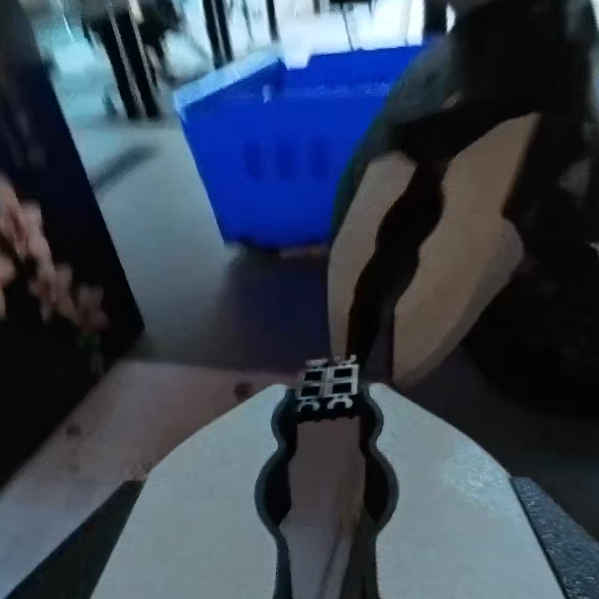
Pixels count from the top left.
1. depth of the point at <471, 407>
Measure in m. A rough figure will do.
0.26
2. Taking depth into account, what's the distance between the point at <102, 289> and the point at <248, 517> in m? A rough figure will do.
0.27
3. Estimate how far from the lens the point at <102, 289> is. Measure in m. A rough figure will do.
0.32
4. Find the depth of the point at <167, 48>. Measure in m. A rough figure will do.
4.22
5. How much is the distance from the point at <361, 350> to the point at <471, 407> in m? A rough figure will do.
0.12
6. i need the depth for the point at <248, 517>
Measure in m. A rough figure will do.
0.08
